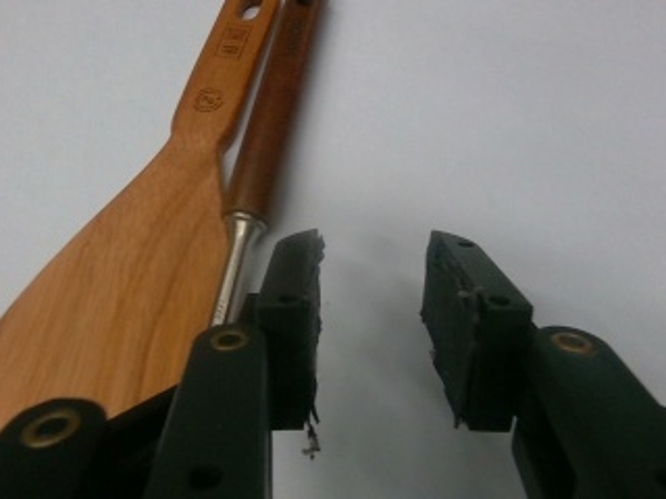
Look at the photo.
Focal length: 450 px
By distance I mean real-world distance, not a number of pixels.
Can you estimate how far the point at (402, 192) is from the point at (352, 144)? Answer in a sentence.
The estimated distance from the point at (402, 192) to the point at (352, 144) is 28 millimeters.
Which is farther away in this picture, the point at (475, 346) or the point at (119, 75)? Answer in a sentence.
Depth comparison of the point at (475, 346) and the point at (119, 75): the farther is the point at (119, 75).
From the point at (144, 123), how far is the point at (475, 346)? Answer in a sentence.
The Euclidean distance from the point at (144, 123) to the point at (475, 346) measures 159 millimeters.
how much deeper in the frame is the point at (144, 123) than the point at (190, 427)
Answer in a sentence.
In this image, the point at (144, 123) is behind the point at (190, 427) by roughly 125 millimeters.
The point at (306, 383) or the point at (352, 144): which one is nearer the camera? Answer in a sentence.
The nearer to the camera, of the point at (306, 383) and the point at (352, 144), is the point at (306, 383).
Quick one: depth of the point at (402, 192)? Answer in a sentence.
The distance from the camera to the point at (402, 192) is 159 millimeters.
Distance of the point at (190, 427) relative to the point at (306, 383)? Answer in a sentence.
In the real scene, the point at (306, 383) and the point at (190, 427) are separated by 28 millimeters, point to point.
